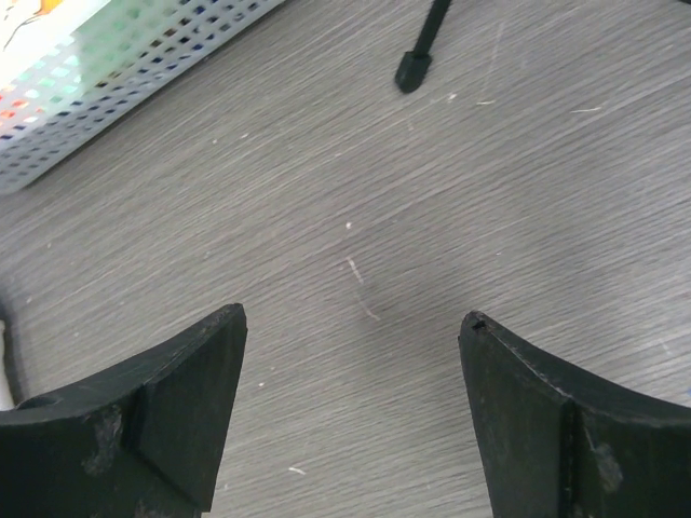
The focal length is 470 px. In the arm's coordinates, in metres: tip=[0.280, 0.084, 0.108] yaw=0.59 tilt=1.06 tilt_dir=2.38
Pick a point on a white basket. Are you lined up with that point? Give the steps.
White basket: pixel (145, 38)
Spot straight below the gripper: (421, 325)
Gap right in the image ≈ -0.129 m
Gap up in the image ≈ 0.151 m
Image right, in the arm's axes = (cos(yaw), sin(yaw)) = (cos(0.59), sin(0.59)) = (0.831, 0.556)
Image up, in the arm's axes = (-sin(yaw), cos(yaw)) = (-0.556, 0.831)
Move = gap right × image right + gap up × image up = -0.129 × (0.831, 0.556) + 0.151 × (-0.556, 0.831) = (-0.191, 0.054) m
Goal = tip + move = (0.280, 0.084) + (-0.191, 0.054) = (0.089, 0.138) m
Length of the move = √((-0.191)² + 0.054²) = 0.198 m
Lined up (within 0.02 m)? 0.198 ≥ 0.02, so no
